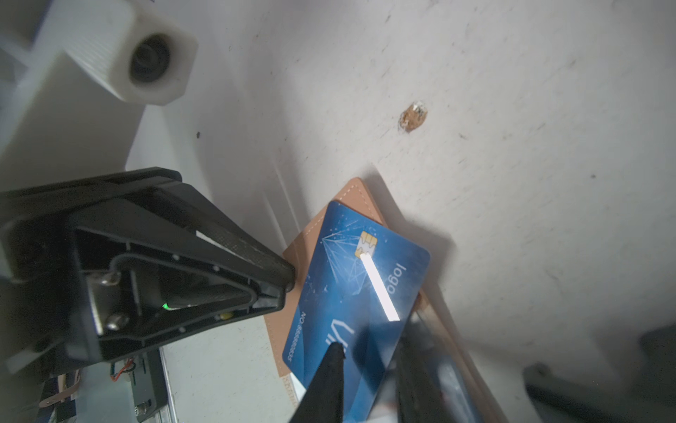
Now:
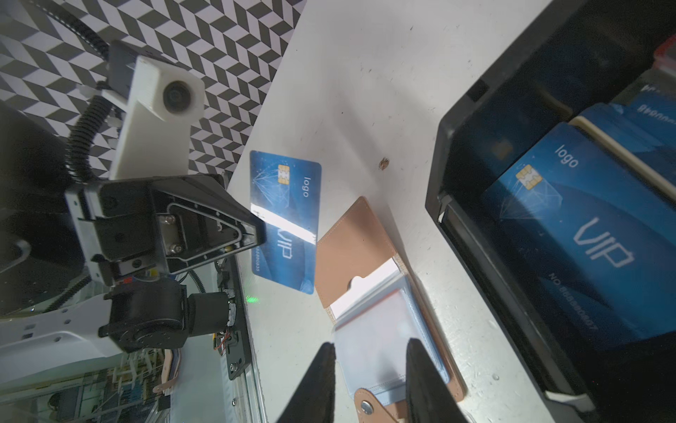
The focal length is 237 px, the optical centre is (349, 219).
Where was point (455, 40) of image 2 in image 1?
out of view
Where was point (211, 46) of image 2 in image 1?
out of view
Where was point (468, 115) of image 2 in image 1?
moved
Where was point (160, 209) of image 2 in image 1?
moved
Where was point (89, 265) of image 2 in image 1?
out of view
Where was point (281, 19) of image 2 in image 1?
out of view
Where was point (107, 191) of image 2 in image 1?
moved
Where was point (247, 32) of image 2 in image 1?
out of view
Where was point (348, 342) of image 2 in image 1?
out of view
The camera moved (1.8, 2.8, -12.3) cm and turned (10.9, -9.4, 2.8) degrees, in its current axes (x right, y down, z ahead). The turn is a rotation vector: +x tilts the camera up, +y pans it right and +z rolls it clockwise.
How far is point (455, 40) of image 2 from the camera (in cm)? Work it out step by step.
In image 1: out of view, so can't triangulate
Depth ≈ 18.3 cm
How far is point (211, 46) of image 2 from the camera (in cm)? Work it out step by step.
In image 1: out of view, so can't triangulate
Depth ≈ 42.3 cm
